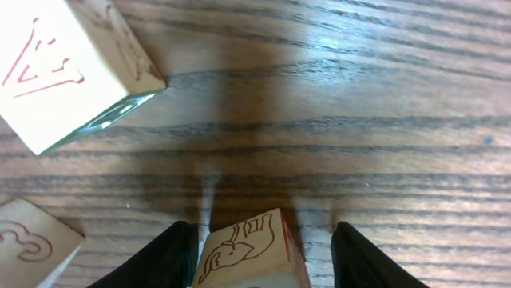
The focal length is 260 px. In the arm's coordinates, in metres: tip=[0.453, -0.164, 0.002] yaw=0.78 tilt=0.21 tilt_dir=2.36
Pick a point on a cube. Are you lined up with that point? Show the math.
Cube: at (81, 76)
Spot straight below the gripper: (253, 236)
Error right in the image ≈ -0.039 m
Error up in the image ≈ 0.056 m
Image right, in the arm's axes = (cos(yaw), sin(yaw)) = (cos(0.78), sin(0.78)) = (0.711, 0.703)
Image up, in the arm's axes = (-sin(yaw), cos(yaw)) = (-0.703, 0.711)
Move = error right · image right + error up · image up = -0.039 · (0.711, 0.703) + 0.056 · (-0.703, 0.711) = (-0.067, 0.012) m
Target = tip + move = (0.453, -0.164) + (-0.067, 0.012) = (0.386, -0.152) m
Length of the move = √((-0.067)² + 0.012²) = 0.068 m
Lined up (within 0.02 m)? 0.068 ≥ 0.02, so no
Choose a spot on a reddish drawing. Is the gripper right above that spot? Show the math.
Reddish drawing: at (36, 245)
Spot straight below the gripper: (253, 236)
Error right in the image ≈ -0.076 m
Error up in the image ≈ -0.001 m
Image right, in the arm's axes = (cos(yaw), sin(yaw)) = (cos(0.78), sin(0.78)) = (0.711, 0.703)
Image up, in the arm's axes = (-sin(yaw), cos(yaw)) = (-0.703, 0.711)
Move = error right · image right + error up · image up = -0.076 · (0.711, 0.703) + (-0.001) · (-0.703, 0.711) = (-0.053, -0.054) m
Target = tip + move = (0.453, -0.164) + (-0.053, -0.054) = (0.400, -0.218) m
Length of the move = √((-0.053)² + (-0.054)²) = 0.076 m
Lined up (within 0.02 m)? 0.076 ≥ 0.02, so no
